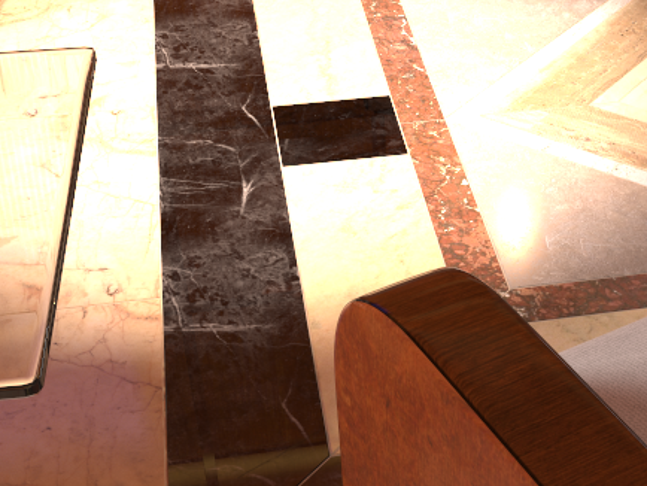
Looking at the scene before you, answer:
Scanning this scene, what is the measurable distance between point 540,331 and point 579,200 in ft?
1.29

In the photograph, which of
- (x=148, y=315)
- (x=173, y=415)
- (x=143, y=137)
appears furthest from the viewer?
(x=143, y=137)

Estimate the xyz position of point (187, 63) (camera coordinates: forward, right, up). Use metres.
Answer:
(2.91, -0.29, 0.38)

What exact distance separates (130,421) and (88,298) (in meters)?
0.32

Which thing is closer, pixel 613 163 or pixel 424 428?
pixel 424 428

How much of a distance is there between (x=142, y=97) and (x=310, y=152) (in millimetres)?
427

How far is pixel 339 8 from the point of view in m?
3.10

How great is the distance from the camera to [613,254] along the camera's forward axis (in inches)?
88.1

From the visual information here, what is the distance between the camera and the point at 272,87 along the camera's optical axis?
9.18ft

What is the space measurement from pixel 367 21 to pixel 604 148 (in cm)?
75

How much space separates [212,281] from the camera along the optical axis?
2.25 meters

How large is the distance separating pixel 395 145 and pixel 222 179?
0.34 meters

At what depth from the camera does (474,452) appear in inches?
42.8

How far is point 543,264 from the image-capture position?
2.23 meters

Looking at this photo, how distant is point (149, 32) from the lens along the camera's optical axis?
304 centimetres

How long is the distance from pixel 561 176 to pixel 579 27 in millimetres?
638

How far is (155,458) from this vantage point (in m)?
1.90

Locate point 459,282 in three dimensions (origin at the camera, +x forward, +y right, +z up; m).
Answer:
(1.21, 0.12, -0.04)

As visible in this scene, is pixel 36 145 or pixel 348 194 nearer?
pixel 36 145

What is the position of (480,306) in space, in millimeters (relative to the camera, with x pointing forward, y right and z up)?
(1170, 140, -56)

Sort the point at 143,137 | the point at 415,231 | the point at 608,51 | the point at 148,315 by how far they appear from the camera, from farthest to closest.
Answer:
1. the point at 608,51
2. the point at 143,137
3. the point at 415,231
4. the point at 148,315

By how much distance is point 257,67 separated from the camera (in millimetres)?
2875
